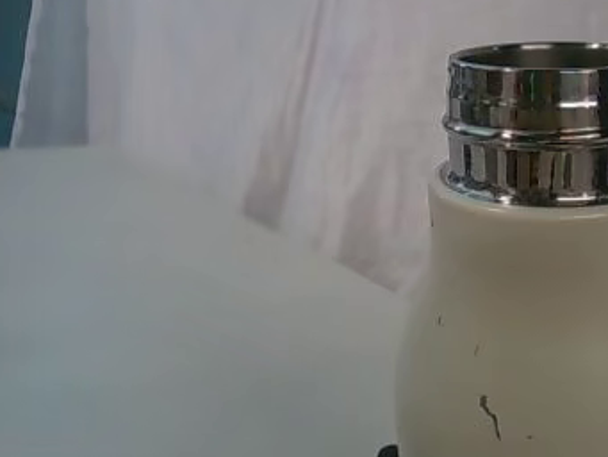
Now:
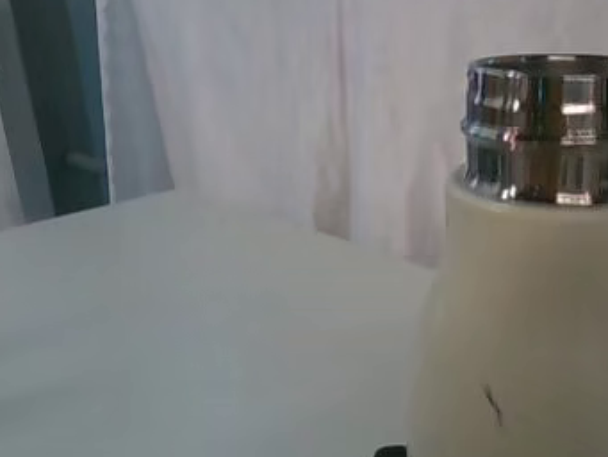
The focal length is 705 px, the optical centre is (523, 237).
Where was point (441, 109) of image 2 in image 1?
[403, 128]
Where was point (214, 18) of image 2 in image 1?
out of view
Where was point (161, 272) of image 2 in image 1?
[90, 233]
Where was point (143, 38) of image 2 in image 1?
out of view
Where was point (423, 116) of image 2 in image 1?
[383, 130]
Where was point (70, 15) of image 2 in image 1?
out of view
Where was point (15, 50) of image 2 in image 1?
out of view
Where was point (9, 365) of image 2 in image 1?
out of view
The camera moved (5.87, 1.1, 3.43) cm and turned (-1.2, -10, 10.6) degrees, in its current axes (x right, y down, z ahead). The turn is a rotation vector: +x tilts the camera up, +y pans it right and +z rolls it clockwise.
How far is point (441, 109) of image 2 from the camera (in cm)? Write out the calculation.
Match in image 1: (403, 128)
Lens distortion: small
With the camera's turn undone = (403, 128) rotated by (1.2, 10, -10.6) degrees = (507, 127)
Parallax in x = 507 − 441 = 66 px
Pixels from centre = 507 − 523 = -16 px
Depth = (focal length × move right − pixels from centre × move ahead) ÷ parallax = (705 × 5.87 − (-16) × 3.43) ÷ 66 = (4138.35 − (-54.88)) ÷ 66 = 4193.23 ÷ 66 = 63.5 cm
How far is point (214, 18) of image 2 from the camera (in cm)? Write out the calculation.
Match in image 1: out of view, so can't triangulate
Estimated depth ≈ 77.9 cm
